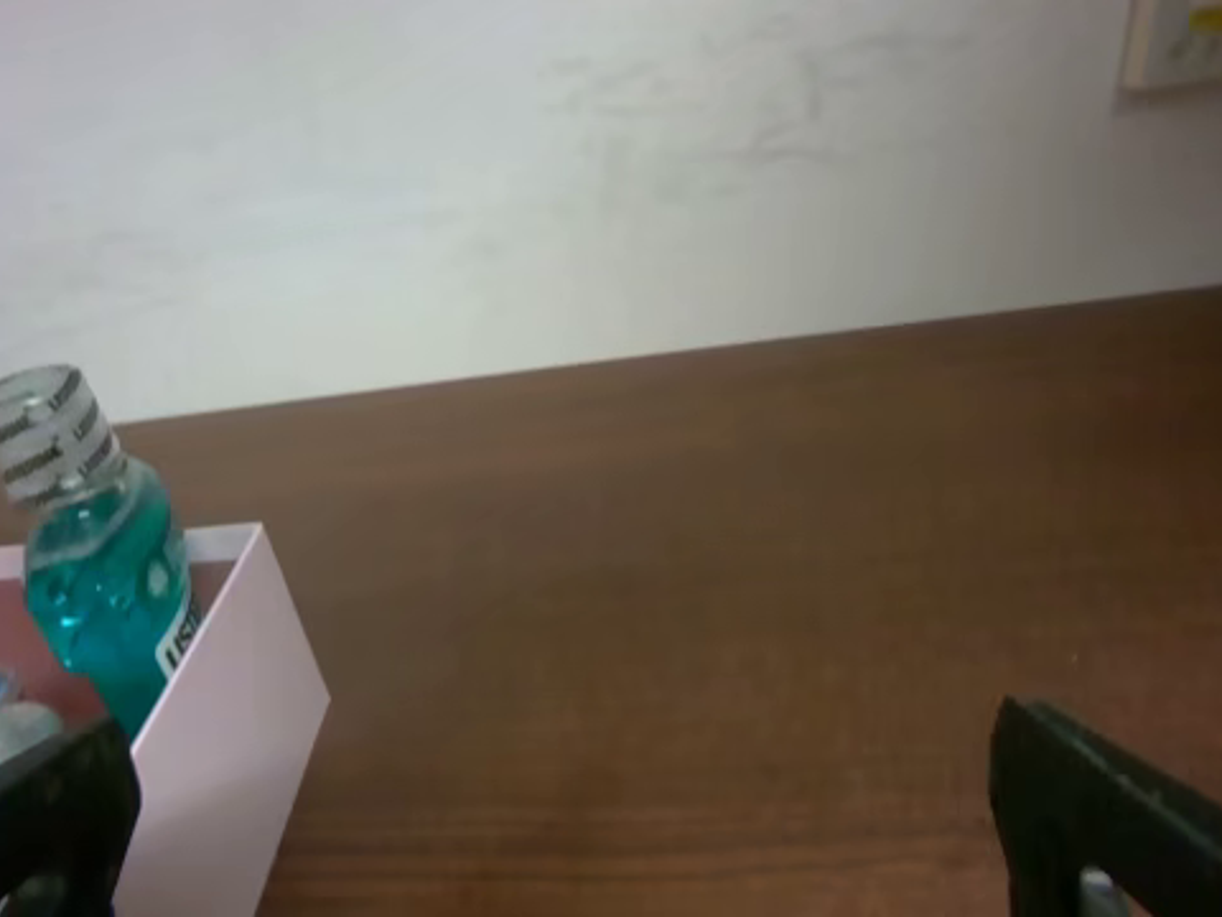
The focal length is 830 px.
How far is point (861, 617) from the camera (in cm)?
34.5
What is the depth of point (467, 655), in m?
0.364
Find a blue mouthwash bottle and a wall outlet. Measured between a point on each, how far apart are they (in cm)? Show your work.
Blue mouthwash bottle: pixel (105, 559), depth ≈ 23.1 cm
Wall outlet: pixel (1195, 39), depth ≈ 48.7 cm
Difference in the image plane ≈ 58.4 cm
Depth difference = 48.7 − 23.1 = 25.6 cm
Total distance = √(difference in the image plane² + depth difference²) = √(58.4² + 25.6²) = 63.8 cm
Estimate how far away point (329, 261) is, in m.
0.598
